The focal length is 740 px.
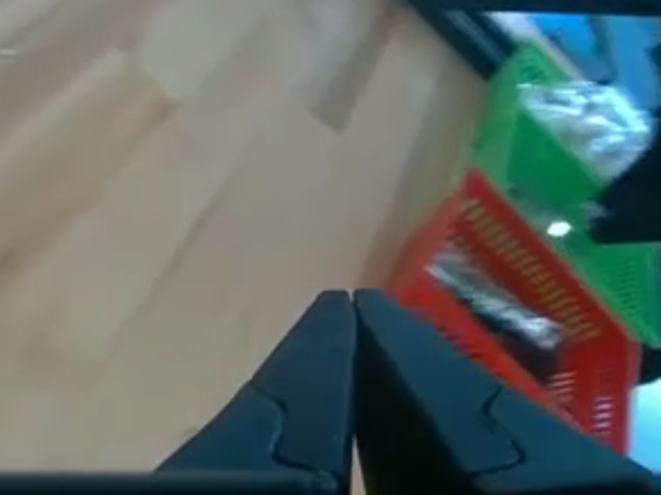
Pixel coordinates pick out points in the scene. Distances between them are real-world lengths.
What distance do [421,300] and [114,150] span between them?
16.5 cm

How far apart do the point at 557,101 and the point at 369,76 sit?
0.154 m

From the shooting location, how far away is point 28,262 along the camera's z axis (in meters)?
0.287

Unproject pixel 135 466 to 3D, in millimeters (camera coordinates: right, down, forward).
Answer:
(-74, 82, 278)

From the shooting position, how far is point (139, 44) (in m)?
0.386

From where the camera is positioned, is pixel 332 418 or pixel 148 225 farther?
pixel 148 225

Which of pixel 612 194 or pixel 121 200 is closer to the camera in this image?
pixel 121 200

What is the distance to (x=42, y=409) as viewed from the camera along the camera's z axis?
26.5 cm

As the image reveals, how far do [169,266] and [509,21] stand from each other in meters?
0.465

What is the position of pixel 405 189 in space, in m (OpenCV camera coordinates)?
(0.048, -0.039, 0.485)

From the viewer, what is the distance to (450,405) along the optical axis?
7.1 cm

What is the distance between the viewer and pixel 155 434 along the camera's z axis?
0.290m

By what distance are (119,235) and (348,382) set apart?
264mm

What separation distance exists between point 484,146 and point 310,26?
150 mm

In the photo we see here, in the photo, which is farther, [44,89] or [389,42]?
[389,42]

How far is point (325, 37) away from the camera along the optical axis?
511mm

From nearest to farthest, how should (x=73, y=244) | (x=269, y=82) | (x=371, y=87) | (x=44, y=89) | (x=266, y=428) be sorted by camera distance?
(x=266, y=428) < (x=73, y=244) < (x=44, y=89) < (x=269, y=82) < (x=371, y=87)

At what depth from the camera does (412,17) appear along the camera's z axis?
2.024ft

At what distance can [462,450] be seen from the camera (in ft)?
0.208

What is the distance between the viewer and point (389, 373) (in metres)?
0.081

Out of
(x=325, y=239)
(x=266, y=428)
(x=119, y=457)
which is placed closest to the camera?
(x=266, y=428)

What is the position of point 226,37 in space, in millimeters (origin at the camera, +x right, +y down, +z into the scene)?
(-64, -128, 437)

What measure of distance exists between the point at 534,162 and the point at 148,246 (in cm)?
32.1
